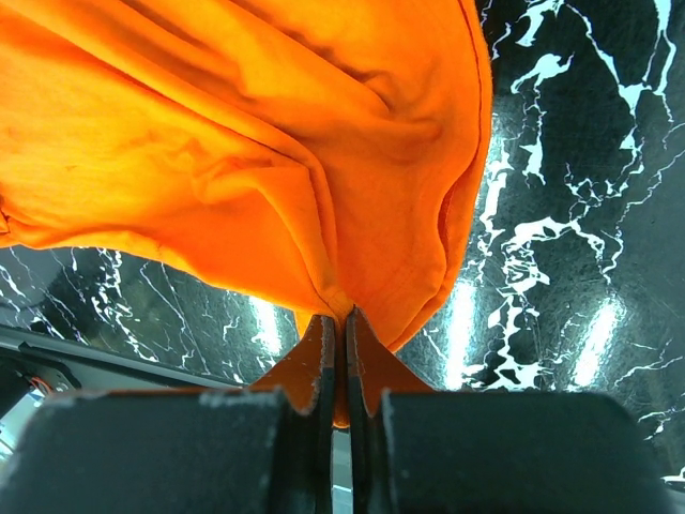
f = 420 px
- how far away is the spot at 287,368 from the camera in this shot
I need it in cm.
= 9.0
- Is the separation between the spot at 649,388 and the camera under 10 cm?
= No
- the spot at 656,375 further than 20 cm from cam
= Yes
